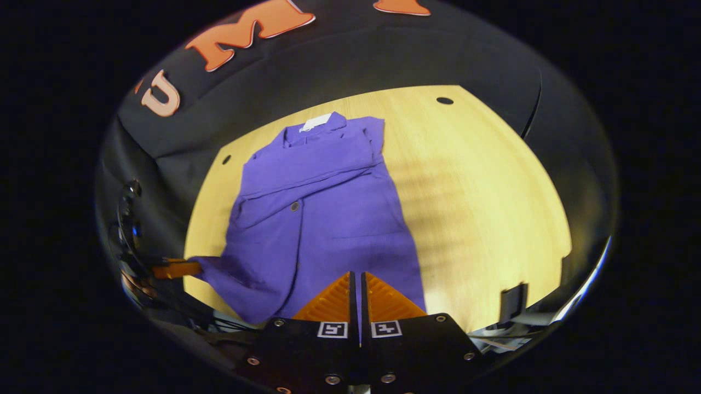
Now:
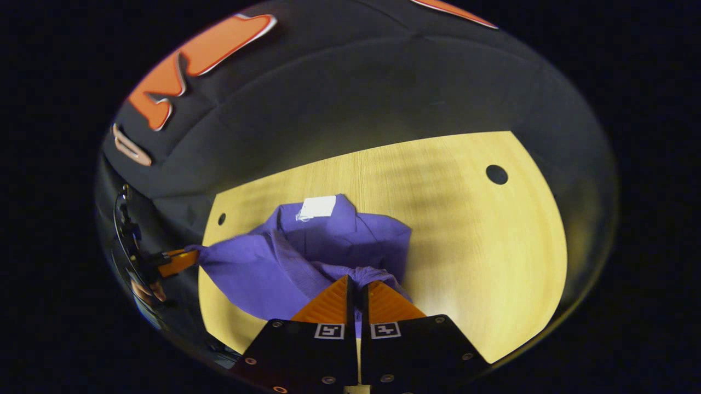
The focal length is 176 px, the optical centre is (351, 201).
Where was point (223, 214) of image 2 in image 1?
[229, 156]
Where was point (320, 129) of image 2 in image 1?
[324, 77]
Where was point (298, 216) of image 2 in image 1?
[301, 130]
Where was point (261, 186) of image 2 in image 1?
[269, 128]
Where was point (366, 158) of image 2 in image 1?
[353, 100]
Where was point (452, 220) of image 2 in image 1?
[414, 120]
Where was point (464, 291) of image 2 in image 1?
[435, 154]
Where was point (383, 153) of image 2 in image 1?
[365, 97]
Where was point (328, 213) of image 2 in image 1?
[325, 122]
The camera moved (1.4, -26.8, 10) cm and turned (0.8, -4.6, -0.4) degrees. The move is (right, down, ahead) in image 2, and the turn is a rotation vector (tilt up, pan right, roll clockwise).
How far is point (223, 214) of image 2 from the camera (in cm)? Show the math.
Same point in image 1: (229, 156)
Lens distortion: too large to triangulate
Estimated depth ≈ 52.5 cm
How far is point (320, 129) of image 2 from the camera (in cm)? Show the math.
Same point in image 1: (324, 77)
Lens distortion: too large to triangulate
Estimated depth ≈ 32.4 cm
